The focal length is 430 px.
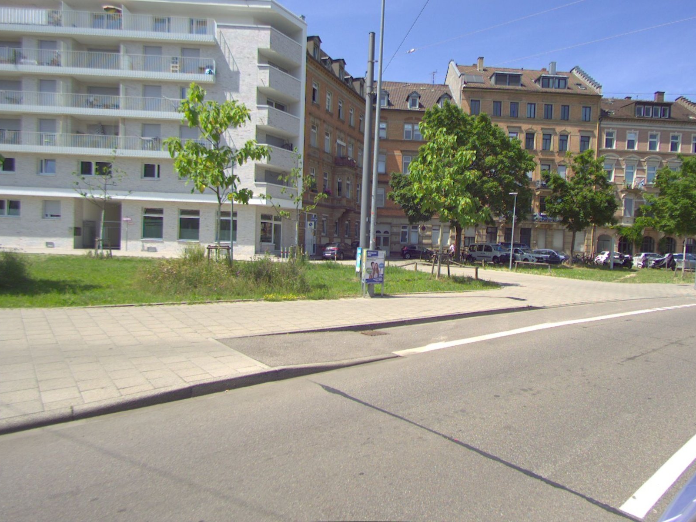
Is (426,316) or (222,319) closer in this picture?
(222,319)

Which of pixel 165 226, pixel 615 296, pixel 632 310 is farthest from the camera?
pixel 165 226

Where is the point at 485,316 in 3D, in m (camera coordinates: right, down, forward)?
(3.28, 1.27, 10.13)

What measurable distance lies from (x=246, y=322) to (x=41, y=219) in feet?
109

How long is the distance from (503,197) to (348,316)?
87.7 feet

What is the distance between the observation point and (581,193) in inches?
1265

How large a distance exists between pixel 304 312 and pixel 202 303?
7.05 feet

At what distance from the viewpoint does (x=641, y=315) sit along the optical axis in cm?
1064

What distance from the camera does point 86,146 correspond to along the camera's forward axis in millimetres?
31824

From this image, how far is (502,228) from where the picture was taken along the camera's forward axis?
4785cm

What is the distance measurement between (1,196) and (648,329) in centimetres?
4073

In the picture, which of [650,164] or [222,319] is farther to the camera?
[650,164]

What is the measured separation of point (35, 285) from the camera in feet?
33.0

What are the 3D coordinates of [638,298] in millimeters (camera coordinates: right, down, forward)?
(10528, 1293, 15228)

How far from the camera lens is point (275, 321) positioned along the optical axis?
26.2 feet

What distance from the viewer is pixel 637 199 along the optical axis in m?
47.9

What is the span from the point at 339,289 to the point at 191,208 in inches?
954

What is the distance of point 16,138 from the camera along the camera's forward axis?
105ft

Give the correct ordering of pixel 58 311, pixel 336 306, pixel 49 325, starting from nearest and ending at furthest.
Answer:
pixel 49 325, pixel 58 311, pixel 336 306

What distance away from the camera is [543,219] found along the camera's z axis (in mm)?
47320

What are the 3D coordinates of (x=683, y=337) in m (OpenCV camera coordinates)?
(6.28, 1.38, 7.86)

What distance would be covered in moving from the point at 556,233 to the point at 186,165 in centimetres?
4557

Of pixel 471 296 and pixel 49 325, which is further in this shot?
pixel 471 296
